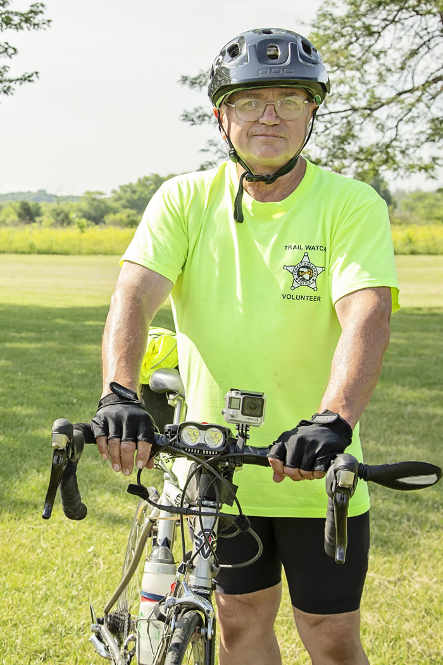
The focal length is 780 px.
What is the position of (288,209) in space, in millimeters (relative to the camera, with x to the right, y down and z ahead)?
(230, -418, 2672)

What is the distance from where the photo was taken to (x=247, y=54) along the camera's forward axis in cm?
264

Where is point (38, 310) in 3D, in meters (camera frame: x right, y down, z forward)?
(-4.57, -0.56, 19.56)

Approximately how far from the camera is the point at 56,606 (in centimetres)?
439

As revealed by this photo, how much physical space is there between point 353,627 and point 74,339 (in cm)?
1236

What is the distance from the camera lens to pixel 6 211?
61.4m

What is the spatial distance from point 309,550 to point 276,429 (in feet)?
1.42

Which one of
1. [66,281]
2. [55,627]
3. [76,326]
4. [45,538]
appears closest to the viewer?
[55,627]

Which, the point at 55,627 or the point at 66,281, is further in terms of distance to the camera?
the point at 66,281

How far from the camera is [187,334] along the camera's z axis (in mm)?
2781

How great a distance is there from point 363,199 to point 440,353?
41.9ft

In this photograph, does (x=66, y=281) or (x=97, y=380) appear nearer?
(x=97, y=380)

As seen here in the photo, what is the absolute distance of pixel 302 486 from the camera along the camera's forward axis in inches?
106

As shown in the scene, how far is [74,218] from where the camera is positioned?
6097cm

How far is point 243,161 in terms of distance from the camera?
2693 millimetres

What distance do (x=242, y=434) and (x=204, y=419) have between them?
0.70 metres

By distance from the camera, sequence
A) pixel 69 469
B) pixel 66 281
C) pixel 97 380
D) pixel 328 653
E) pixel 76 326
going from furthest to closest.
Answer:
pixel 66 281 > pixel 76 326 > pixel 97 380 > pixel 328 653 > pixel 69 469

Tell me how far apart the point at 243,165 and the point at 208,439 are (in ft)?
3.54

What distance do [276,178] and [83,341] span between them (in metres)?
12.1

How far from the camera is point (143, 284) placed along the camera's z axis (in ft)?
8.45

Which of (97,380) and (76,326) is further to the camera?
(76,326)

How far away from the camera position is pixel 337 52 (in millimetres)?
17719

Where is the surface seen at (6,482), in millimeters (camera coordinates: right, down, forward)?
(-1724, 1202, 6258)
